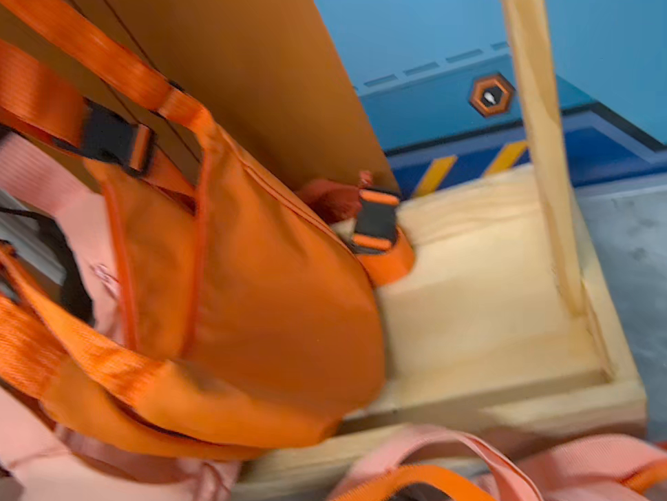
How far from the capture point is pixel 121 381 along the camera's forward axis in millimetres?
230

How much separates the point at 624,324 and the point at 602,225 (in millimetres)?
113

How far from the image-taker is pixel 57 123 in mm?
377

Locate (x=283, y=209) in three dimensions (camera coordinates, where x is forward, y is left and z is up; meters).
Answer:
(0.460, 0.042, 0.036)

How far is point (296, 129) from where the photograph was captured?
0.551 m

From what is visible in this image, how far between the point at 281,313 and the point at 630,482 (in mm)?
284

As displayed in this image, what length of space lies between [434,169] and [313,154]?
0.145 metres

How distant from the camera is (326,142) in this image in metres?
0.551

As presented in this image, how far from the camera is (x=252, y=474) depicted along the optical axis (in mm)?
370

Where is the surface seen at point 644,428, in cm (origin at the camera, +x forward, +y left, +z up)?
(27.1, -20.7, -11.1)

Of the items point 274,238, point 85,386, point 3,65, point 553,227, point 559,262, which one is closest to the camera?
point 85,386

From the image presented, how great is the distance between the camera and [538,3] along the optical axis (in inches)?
7.85

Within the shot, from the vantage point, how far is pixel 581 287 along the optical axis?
329mm

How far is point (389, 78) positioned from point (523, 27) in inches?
10.81

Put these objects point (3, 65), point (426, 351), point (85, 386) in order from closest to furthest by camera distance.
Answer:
point (85, 386) < point (3, 65) < point (426, 351)

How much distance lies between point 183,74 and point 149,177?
173 millimetres

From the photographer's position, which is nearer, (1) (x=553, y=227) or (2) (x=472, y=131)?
(1) (x=553, y=227)

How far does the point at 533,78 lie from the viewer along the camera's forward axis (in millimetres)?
223

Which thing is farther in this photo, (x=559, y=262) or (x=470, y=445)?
(x=559, y=262)

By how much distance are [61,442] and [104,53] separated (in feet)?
0.798

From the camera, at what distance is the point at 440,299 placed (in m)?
0.439

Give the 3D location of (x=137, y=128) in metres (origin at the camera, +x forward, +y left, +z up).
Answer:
(0.416, 0.152, 0.090)

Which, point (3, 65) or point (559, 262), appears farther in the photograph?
point (3, 65)
